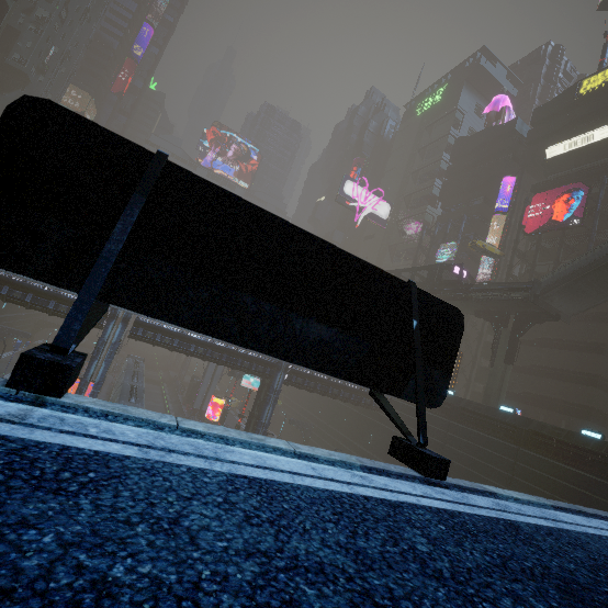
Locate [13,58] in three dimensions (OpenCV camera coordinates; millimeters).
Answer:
(-47192, -39988, 57919)

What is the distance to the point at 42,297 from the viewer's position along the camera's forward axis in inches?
977

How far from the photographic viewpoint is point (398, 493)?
11.6ft

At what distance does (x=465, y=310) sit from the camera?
37.0m

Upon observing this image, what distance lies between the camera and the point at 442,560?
2353 mm

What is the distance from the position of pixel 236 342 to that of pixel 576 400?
1468 inches

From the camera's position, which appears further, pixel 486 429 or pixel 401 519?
pixel 486 429

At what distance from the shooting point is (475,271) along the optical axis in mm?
50212

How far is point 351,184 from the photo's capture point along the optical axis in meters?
75.2

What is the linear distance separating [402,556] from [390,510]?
0.76 meters

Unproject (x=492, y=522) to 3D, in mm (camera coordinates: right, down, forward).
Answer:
(1932, 2240, 3578)

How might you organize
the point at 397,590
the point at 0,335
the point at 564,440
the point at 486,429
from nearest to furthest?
the point at 397,590
the point at 564,440
the point at 486,429
the point at 0,335

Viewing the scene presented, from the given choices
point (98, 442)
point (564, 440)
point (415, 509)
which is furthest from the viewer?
point (564, 440)

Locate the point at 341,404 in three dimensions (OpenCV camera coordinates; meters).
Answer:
(4.75, 12.42, 43.62)

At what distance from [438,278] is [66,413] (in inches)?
1514

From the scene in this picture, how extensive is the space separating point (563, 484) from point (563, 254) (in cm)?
2679

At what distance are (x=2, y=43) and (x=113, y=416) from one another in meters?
87.0

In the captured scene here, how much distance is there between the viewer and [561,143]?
41.0 metres

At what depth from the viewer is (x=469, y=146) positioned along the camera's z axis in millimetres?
56627

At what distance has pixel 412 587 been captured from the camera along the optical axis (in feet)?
6.24

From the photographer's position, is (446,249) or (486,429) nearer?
(486,429)

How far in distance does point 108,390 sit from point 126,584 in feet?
185

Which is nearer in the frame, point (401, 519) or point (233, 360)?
point (401, 519)
